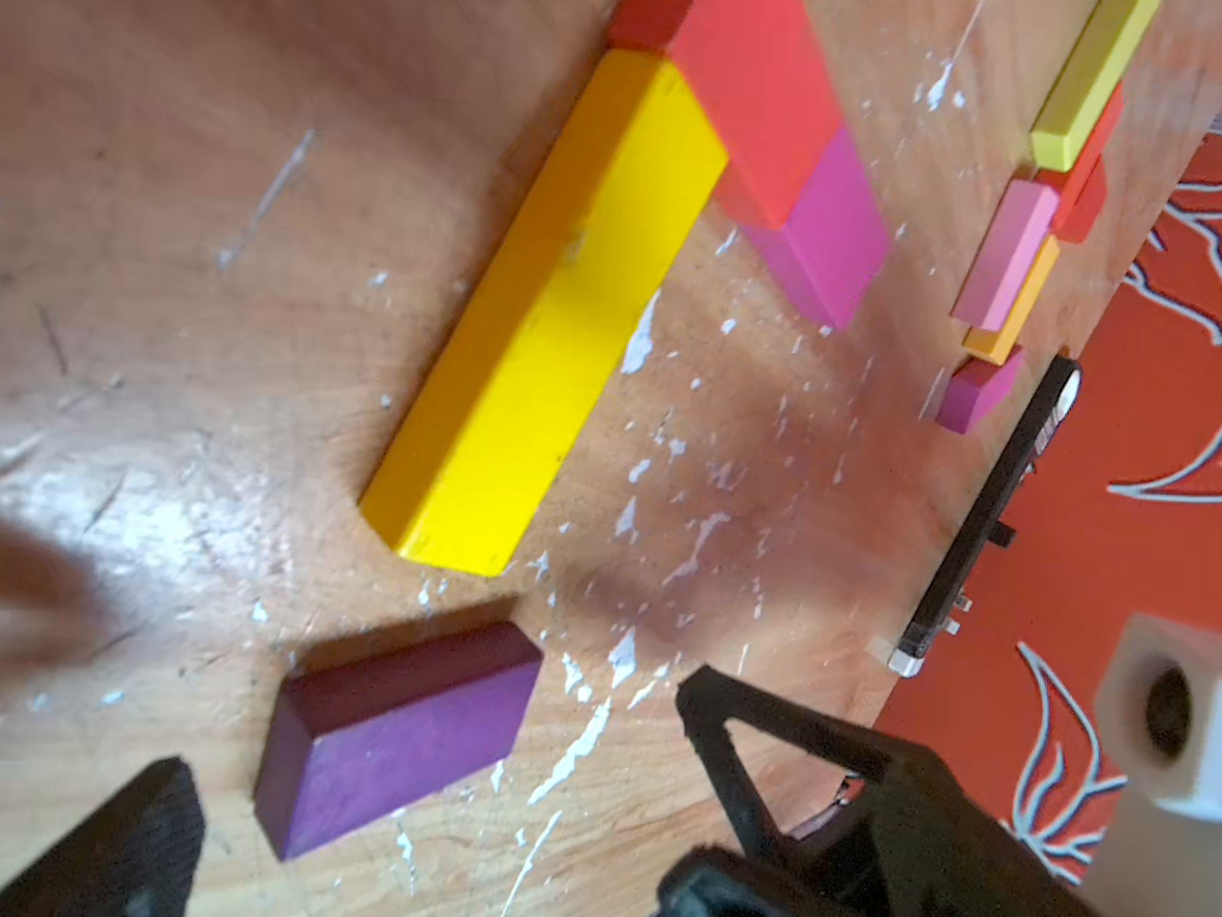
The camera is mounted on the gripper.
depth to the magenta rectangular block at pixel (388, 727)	13.2 centimeters
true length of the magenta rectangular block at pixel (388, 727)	6.3 centimeters
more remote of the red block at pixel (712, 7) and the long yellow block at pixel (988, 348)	the long yellow block
